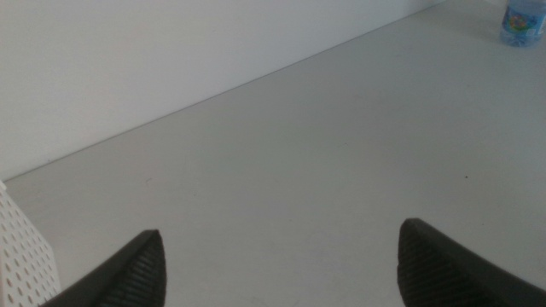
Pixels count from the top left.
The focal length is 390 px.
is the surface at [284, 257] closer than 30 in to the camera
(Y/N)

Y

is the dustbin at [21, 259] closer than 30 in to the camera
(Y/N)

Y

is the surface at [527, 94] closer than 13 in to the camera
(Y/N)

N

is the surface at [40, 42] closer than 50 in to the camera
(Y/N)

Y

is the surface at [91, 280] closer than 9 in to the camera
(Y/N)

Y

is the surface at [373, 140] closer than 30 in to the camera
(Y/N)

Y

